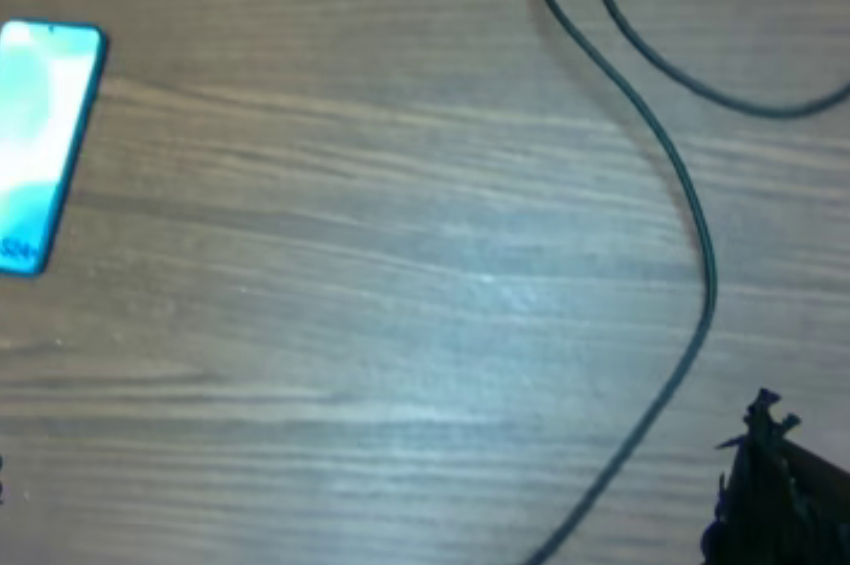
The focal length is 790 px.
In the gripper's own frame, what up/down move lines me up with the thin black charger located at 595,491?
The gripper should go 21.7 cm down.

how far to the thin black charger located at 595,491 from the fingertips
Estimated at 32.1 cm.

